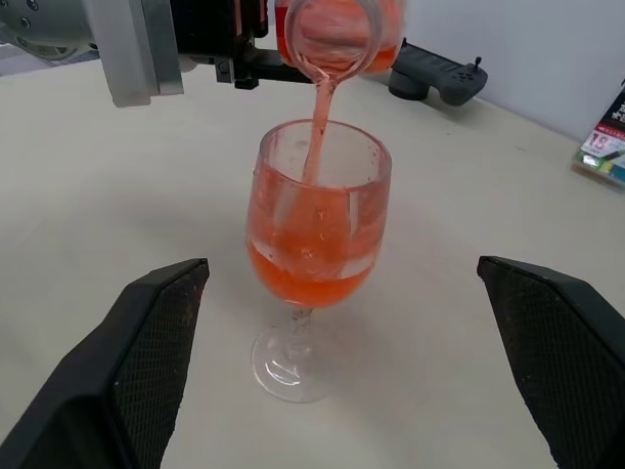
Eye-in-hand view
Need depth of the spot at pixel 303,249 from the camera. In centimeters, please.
The depth is 19 centimeters.
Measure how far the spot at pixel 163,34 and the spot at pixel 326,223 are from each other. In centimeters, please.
Approximately 11 centimeters.
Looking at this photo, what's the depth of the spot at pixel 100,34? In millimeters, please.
Roughly 167 millimeters from the viewpoint.
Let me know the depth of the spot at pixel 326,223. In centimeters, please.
It's roughly 18 centimeters from the lens.
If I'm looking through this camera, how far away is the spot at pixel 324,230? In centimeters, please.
18 centimeters from the camera.
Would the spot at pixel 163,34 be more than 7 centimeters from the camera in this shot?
yep
